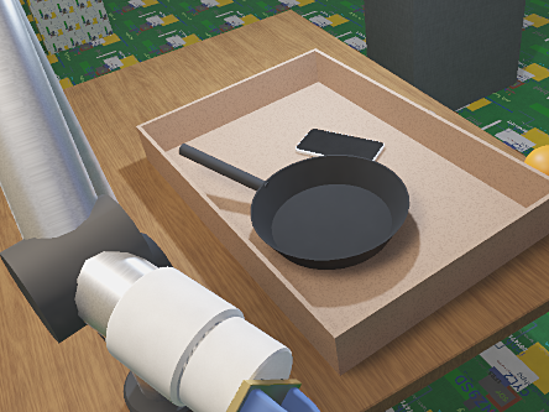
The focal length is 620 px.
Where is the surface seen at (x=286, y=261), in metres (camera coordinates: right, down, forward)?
(0.017, 0.082, 0.913)

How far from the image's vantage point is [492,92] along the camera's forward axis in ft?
8.282

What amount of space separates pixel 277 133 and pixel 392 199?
1.010 ft

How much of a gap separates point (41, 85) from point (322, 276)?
51.1 centimetres

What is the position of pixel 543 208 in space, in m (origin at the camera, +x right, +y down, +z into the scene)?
(0.366, 0.003, 0.834)

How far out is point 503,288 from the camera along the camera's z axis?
32.28 inches

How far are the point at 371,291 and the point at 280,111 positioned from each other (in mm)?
501

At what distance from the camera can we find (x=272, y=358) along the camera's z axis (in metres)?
0.391

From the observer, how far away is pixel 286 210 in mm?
993

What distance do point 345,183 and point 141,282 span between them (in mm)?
635

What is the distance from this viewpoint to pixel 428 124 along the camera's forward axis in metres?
1.036

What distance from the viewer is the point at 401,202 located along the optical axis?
92.8 cm

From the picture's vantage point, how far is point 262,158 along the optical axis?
1.116 m

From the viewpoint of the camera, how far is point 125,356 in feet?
1.377

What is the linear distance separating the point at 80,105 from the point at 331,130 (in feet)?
1.903

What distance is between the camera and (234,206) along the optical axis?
102.7cm

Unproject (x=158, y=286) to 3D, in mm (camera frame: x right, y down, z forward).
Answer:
(-78, 54, 424)
